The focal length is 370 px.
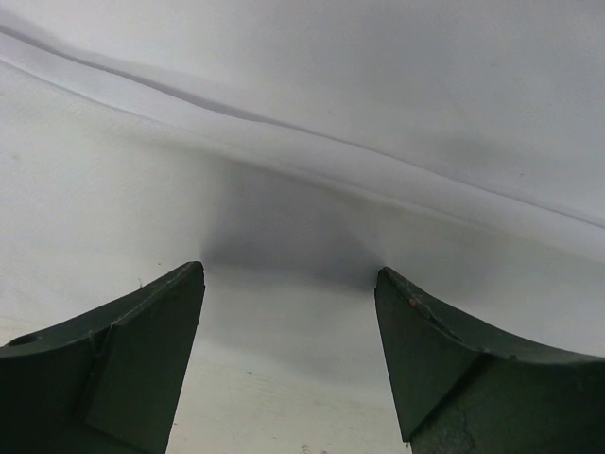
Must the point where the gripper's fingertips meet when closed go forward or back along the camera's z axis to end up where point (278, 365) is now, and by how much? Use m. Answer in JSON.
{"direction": "forward", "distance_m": 0.036}

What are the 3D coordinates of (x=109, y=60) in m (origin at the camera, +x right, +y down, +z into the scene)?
(-0.063, -0.056, 0.120)

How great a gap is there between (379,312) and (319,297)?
0.093 feet

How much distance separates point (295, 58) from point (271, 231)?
2.48 inches

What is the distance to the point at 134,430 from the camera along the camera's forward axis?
3.56 inches

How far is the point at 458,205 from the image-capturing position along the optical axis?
133mm

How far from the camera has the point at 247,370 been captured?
0.622 feet

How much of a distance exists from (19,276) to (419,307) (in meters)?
0.18

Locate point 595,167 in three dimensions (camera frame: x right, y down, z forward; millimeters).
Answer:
(97, -21, 121)

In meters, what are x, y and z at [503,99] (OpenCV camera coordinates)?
(0.063, -0.041, 0.114)

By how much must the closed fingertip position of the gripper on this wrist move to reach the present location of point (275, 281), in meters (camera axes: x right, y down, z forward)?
(-0.006, 0.004, 0.009)

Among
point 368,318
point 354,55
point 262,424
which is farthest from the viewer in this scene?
point 262,424

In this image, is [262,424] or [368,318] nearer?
[368,318]

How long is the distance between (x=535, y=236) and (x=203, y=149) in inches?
4.92

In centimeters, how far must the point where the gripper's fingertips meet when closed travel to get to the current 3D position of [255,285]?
1.9

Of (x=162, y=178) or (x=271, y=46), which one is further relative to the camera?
(x=162, y=178)

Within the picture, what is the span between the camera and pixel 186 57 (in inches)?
4.61

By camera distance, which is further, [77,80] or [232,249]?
[232,249]

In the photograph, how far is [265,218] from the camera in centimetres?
14.4

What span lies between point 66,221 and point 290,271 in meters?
0.10

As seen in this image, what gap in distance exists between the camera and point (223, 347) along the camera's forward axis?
18.3 cm

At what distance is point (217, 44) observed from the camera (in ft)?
0.38

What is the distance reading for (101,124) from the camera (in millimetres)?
131

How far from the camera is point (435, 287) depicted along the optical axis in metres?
0.15

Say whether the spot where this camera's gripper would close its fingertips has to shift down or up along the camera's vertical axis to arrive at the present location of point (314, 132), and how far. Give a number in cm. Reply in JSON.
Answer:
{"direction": "up", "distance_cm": 5.0}

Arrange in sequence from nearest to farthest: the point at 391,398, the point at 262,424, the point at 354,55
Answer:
the point at 354,55 < the point at 391,398 < the point at 262,424

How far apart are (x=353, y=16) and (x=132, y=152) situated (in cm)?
8.9
